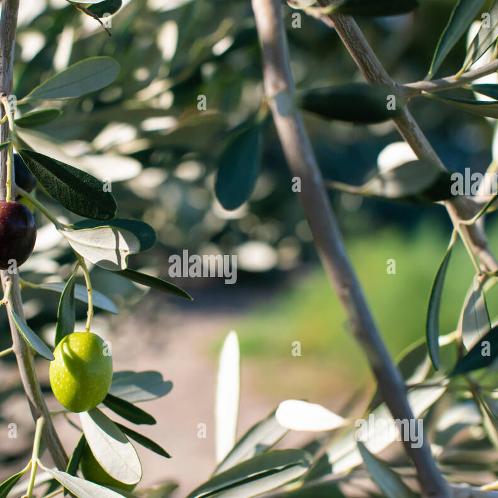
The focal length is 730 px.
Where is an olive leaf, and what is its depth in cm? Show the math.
Pixel: (435, 308)
Edges: (433, 367), (451, 240)
Span in pixels = sqrt((451 - 433)**2 + (367 - 240)**2) = 128 px
Actual span ~ 4.2 cm
Depth = focal length * actual span / span in pixels = 730 * 4.2 / 128 = 24.0 cm
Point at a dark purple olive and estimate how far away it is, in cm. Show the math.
Pixel: (5, 234)
Edges: (2, 268), (10, 202)
Span in pixels = sqrt((10 - 2)**2 + (268 - 202)**2) = 66 px
Actual span ~ 2.0 cm
Depth = focal length * actual span / span in pixels = 730 * 2.0 / 66 = 22.1 cm
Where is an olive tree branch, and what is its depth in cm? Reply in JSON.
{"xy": [419, 142], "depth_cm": 22.9}
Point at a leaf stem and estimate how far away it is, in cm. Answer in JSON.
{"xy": [33, 466], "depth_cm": 22.5}
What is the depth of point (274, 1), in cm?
23.6
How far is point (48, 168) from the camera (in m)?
0.223
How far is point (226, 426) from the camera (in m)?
0.330
